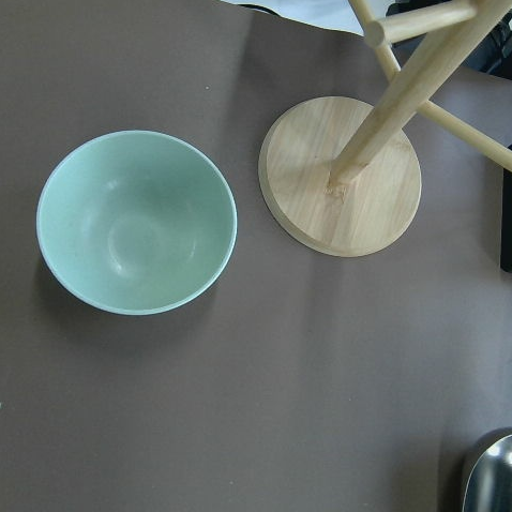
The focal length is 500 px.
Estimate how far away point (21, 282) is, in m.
0.371
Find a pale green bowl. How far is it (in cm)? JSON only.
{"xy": [137, 211], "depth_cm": 38.8}
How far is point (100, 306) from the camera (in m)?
0.323
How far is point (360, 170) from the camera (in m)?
0.407
